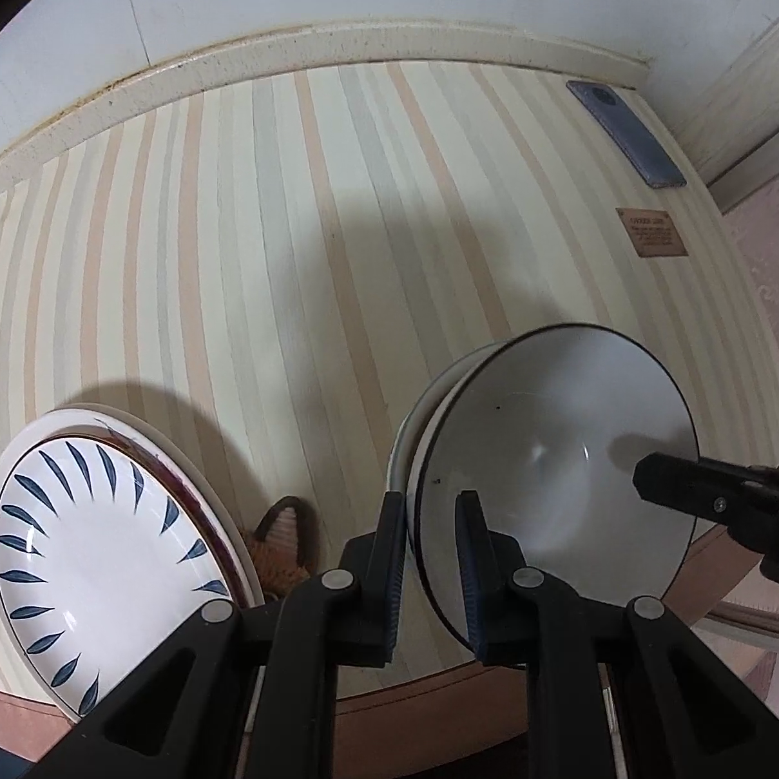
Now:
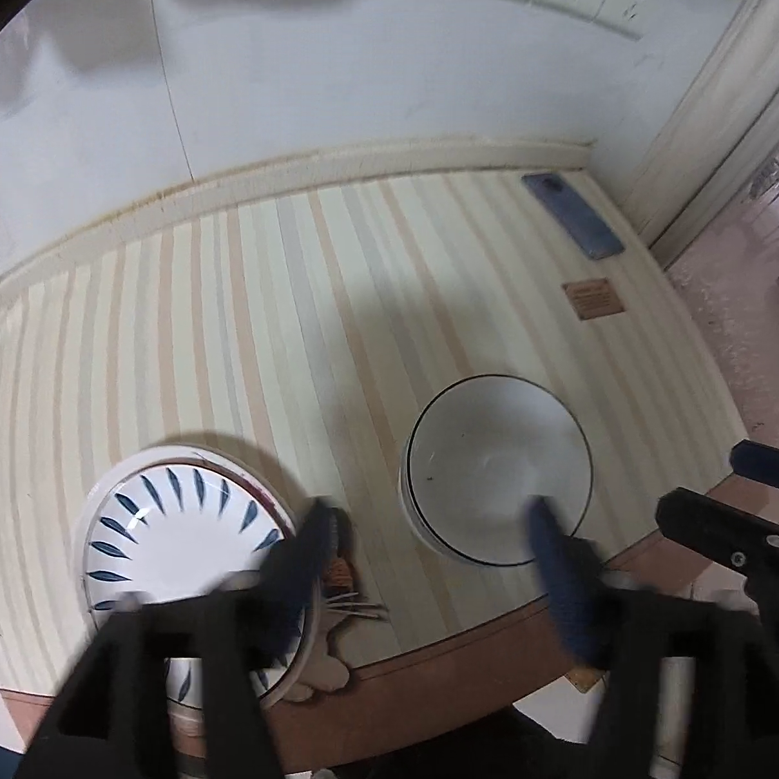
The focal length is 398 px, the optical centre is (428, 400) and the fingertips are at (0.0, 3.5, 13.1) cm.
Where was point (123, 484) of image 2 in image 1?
[22, 462]
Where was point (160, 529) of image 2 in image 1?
[72, 523]
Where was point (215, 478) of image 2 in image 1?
[123, 460]
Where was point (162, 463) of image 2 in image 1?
[61, 435]
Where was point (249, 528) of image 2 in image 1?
[169, 533]
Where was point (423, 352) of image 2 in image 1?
[433, 277]
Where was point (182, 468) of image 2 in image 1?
[85, 444]
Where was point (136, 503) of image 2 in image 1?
[42, 487]
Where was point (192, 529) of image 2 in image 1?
[106, 526]
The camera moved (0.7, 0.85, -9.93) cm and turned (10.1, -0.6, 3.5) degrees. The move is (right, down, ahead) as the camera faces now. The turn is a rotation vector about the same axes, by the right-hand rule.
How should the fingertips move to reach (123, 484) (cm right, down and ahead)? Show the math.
Match in image 1: (22, 462)
Lens distortion: too large to triangulate
Depth: about 21.5 cm
Right of the camera: about -21.6 cm
Down from the camera: about 6.0 cm
Offset = (right, down, depth) - fingertips = (-21.6, 6.0, 21.5) - (0.0, 3.5, 13.1) = (-21.6, 2.5, 8.4) cm
Between the fingers? no
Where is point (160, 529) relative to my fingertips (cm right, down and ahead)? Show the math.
Match in image 1: (72, 523)
Lens distortion: too large to triangulate
Depth: about 23.1 cm
Right of the camera: about -19.6 cm
Down from the camera: about 9.4 cm
Offset = (right, down, depth) - fingertips = (-19.6, 9.4, 23.1) - (0.0, 3.5, 13.1) = (-19.6, 5.9, 10.0) cm
Between the fingers? no
